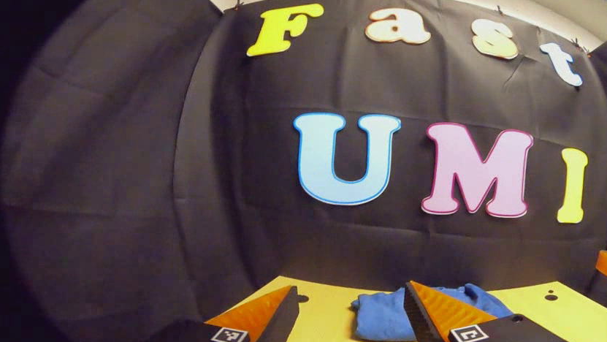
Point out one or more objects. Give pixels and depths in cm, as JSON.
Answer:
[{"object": "blue garment", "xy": [383, 316], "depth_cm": 40.5}]

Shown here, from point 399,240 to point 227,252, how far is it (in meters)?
0.639

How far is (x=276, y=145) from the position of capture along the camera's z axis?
0.755m

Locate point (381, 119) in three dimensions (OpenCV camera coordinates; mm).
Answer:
(221, -174, 636)

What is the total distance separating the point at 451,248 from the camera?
53.8 cm

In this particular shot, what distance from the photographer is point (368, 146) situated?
64.4 cm

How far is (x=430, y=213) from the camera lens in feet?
1.855

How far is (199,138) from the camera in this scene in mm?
854

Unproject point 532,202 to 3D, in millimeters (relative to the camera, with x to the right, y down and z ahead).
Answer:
(663, 90, 432)

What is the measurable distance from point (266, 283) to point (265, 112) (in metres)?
0.694

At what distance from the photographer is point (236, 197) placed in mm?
805

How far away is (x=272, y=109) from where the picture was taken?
0.773 meters

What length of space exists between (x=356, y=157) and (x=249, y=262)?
57.3cm

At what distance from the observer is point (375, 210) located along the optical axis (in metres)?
0.628

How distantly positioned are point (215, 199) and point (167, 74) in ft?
2.059

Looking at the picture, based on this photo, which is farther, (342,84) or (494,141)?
(342,84)
